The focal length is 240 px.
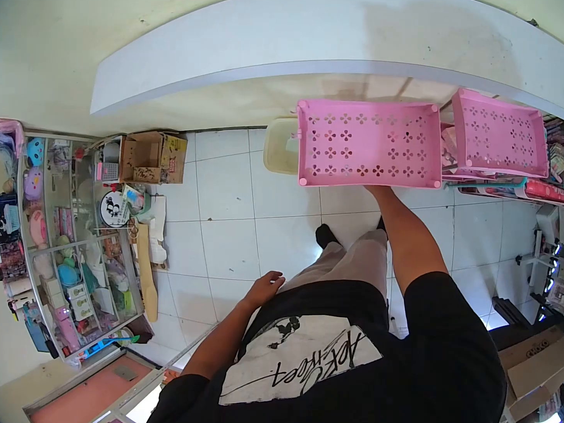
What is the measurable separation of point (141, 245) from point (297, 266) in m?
1.146

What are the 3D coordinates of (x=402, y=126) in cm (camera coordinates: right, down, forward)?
(26.0, -18.4, 44.6)

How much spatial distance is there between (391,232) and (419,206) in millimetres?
934

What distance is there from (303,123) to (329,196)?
0.882 m

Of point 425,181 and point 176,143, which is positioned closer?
point 425,181

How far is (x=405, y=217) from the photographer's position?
0.442 metres

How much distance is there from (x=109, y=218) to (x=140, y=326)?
1.048 metres

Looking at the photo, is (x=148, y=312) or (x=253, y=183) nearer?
(x=253, y=183)

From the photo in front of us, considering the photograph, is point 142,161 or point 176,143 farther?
point 142,161

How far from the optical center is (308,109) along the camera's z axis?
18.98 inches

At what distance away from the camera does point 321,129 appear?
48.7 centimetres

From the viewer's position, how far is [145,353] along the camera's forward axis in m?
1.733

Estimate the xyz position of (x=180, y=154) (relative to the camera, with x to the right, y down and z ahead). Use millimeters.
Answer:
(-666, -363, 1435)

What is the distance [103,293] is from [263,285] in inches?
60.21

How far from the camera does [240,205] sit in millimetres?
1433

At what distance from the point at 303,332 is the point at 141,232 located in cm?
161.7

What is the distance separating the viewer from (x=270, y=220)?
1.404 metres

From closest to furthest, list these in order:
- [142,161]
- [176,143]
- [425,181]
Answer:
[425,181]
[176,143]
[142,161]

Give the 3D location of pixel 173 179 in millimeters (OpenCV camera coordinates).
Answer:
(-716, -205, 1445)

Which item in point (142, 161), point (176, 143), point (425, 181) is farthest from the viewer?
point (142, 161)

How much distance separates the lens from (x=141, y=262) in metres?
1.558

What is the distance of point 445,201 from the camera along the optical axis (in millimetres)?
1128

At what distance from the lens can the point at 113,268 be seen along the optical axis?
1461mm
